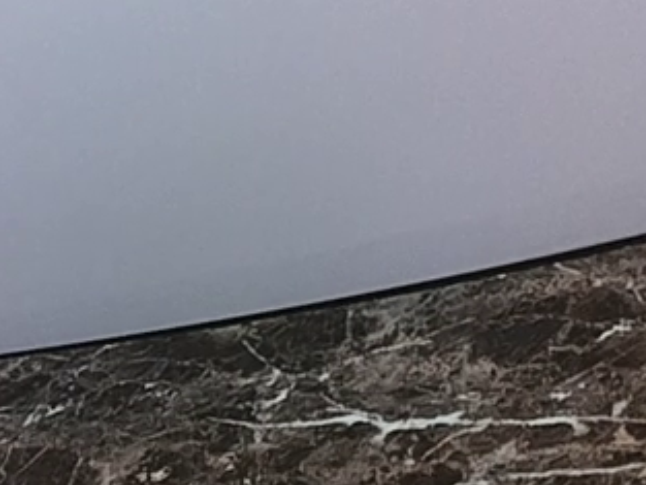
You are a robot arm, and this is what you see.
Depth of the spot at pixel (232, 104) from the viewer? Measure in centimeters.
54.5 cm

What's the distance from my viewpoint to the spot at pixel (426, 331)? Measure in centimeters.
54.2 cm

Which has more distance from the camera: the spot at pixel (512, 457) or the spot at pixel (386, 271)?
the spot at pixel (386, 271)

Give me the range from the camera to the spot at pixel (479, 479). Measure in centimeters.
41.3 cm

